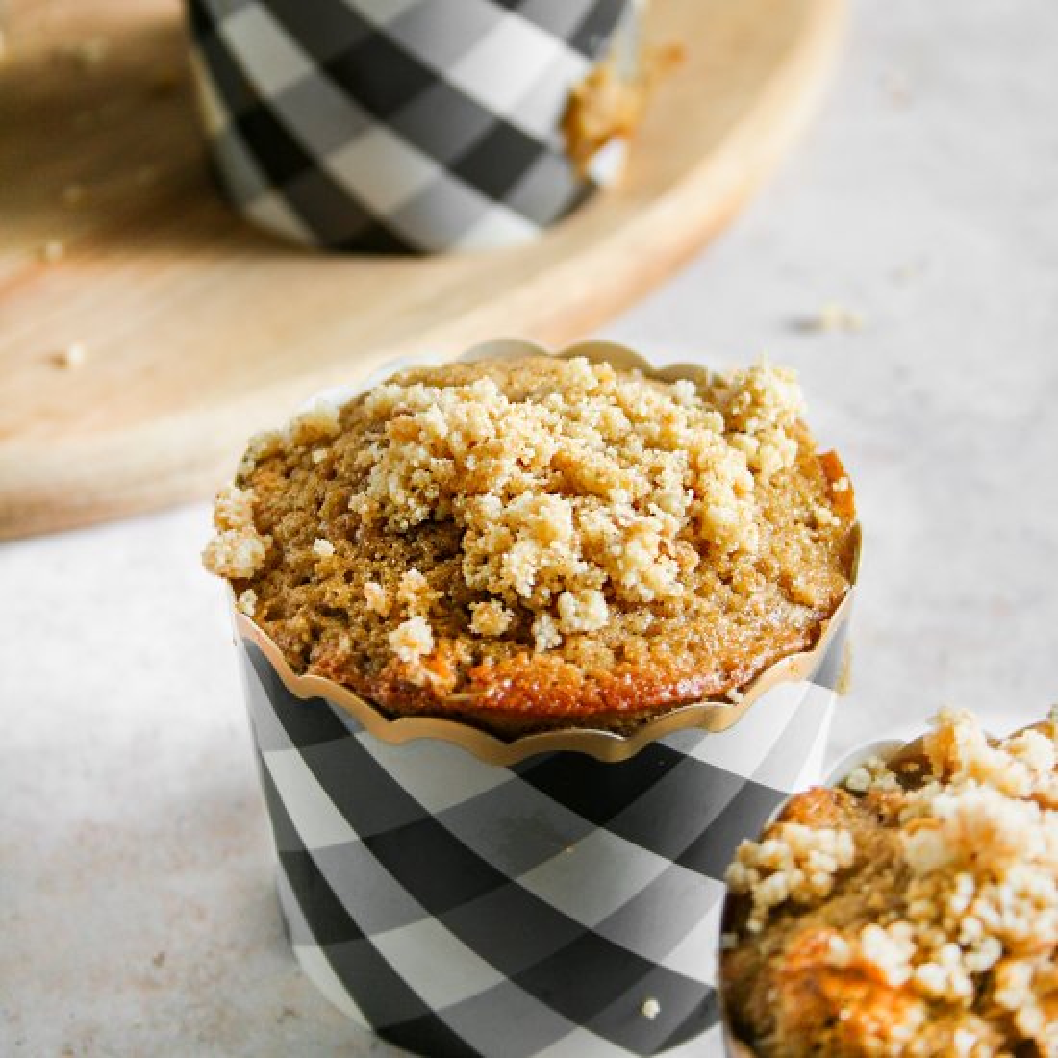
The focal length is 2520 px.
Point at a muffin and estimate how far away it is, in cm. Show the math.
Location: (539, 541)
Edges: (204, 558), (856, 529)
Size in pixels = sqrt((856 - 204)^2 + (558 - 529)^2) = 653 px
Actual size ≈ 7.1 cm
Depth = focal length * actual size / size in pixels = 2520 * 7.1 / 653 = 27.4 cm
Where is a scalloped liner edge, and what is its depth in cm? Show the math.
Location: (551, 737)
Edges: (239, 633), (851, 599)
Size in pixels = sqrt((851 - 239)^2 + (633 - 599)^2) = 613 px
Actual size ≈ 6.3 cm
Depth = focal length * actual size / size in pixels = 2520 * 6.3 / 613 = 25.9 cm
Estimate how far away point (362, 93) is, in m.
0.39
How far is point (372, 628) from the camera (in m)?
0.27
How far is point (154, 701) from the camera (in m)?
0.34
